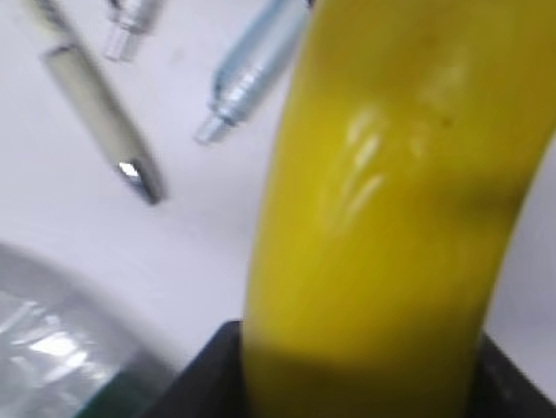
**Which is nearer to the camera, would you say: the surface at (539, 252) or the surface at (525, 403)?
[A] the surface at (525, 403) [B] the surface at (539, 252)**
[A]

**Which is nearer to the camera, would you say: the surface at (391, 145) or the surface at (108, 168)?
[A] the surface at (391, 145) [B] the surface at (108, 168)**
[A]

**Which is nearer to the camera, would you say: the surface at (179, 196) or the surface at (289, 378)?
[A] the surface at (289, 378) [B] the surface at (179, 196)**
[A]

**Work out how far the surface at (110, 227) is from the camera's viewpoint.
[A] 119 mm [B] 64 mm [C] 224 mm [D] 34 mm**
[C]

